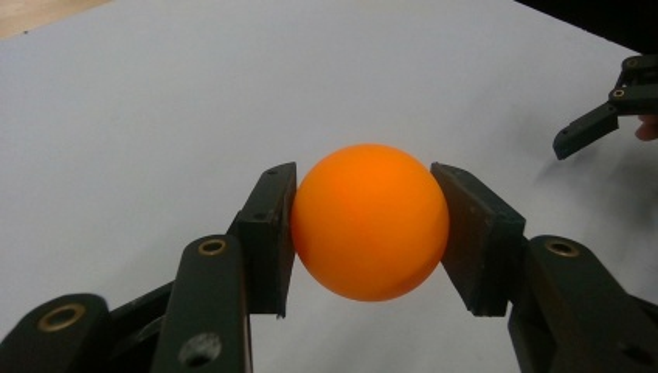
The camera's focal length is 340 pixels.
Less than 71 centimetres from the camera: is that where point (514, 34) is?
yep
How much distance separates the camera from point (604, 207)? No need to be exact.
roughly 23 centimetres
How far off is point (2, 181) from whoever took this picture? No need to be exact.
roughly 20 centimetres
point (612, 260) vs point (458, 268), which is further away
point (612, 260)
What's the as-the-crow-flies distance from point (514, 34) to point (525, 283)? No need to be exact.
roughly 36 centimetres
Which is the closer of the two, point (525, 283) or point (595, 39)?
point (525, 283)
